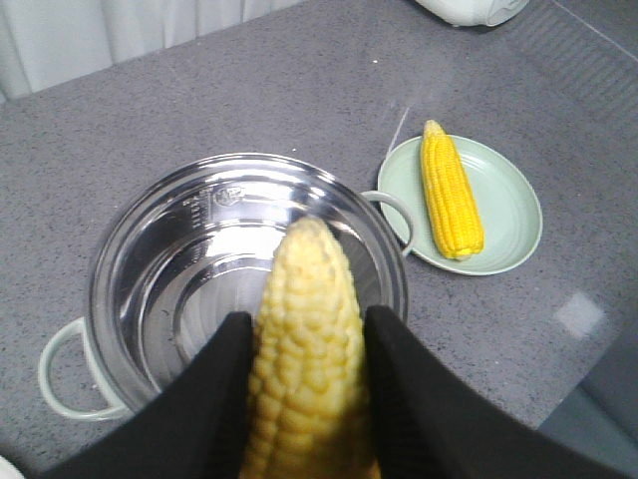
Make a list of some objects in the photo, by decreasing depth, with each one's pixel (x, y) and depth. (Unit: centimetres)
- light green plate: [509, 210], 60.8 cm
- white curtain: [44, 44], 56.9 cm
- stainless steel pot: [197, 246], 45.5 cm

